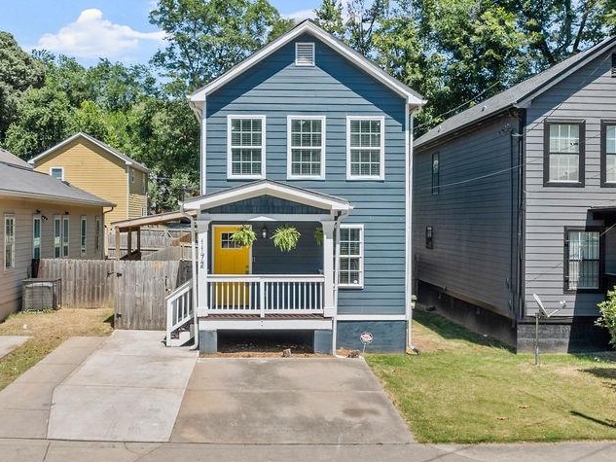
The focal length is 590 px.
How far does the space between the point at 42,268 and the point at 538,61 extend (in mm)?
25168

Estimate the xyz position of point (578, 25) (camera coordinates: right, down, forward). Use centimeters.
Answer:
(1337, -1020, 3004)

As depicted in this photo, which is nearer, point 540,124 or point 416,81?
point 540,124

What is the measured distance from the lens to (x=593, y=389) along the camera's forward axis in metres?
11.5

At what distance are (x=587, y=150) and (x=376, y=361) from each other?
24.8 ft

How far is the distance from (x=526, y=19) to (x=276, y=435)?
90.0 feet

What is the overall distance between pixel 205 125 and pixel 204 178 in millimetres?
1296

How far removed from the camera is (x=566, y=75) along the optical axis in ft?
48.1

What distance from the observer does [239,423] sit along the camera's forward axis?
29.2 feet

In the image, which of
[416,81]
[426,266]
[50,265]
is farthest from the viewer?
[416,81]

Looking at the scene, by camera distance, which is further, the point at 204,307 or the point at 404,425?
the point at 204,307

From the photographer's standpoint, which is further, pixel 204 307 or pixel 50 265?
pixel 50 265

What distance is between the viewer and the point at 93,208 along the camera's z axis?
26039 millimetres

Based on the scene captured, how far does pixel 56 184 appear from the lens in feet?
76.2

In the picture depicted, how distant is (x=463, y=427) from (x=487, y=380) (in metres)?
3.07

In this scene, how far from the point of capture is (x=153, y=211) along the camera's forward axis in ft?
152

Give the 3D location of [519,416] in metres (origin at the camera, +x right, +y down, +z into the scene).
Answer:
(3.29, 2.90, 9.59)

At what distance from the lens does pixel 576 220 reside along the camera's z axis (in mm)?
15122

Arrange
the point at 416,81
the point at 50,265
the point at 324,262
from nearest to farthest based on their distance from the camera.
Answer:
the point at 324,262, the point at 50,265, the point at 416,81

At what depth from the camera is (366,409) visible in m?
9.77

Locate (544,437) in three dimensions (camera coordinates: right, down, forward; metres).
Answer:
(3.31, 2.90, 8.66)

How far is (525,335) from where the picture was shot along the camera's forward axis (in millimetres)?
14885

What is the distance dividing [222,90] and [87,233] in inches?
527
